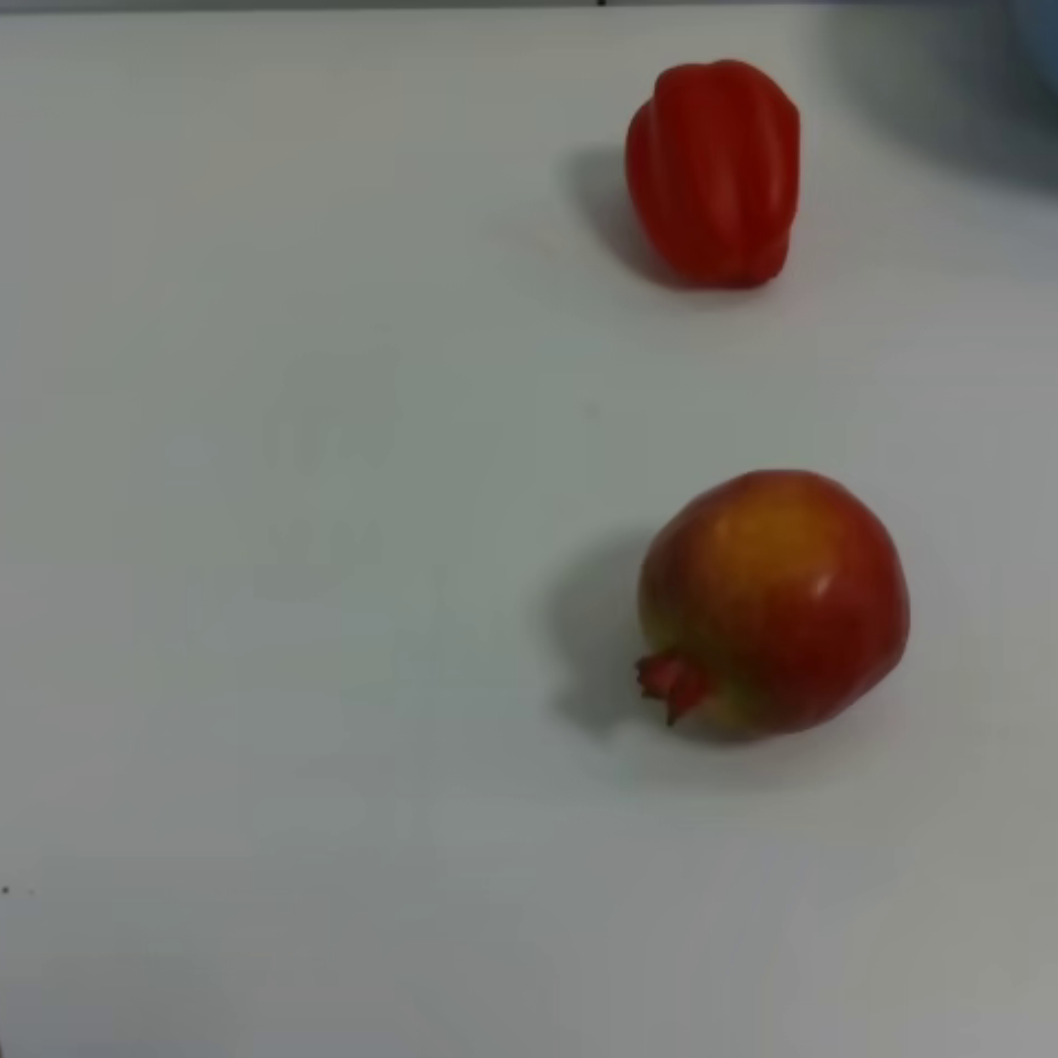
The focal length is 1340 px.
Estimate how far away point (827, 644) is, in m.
0.372
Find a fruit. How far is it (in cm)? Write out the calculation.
Position in the image: (772, 589)
Opposite edges: (640, 602), (907, 602)
Apparent span = 907 - 640 = 267 px
Real span ~ 7.6 cm
Distance from the camera = focal length * real span / apparent span = 1340 * 7.6 / 267 = 38.1 cm
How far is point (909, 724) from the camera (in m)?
0.417
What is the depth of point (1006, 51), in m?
0.630
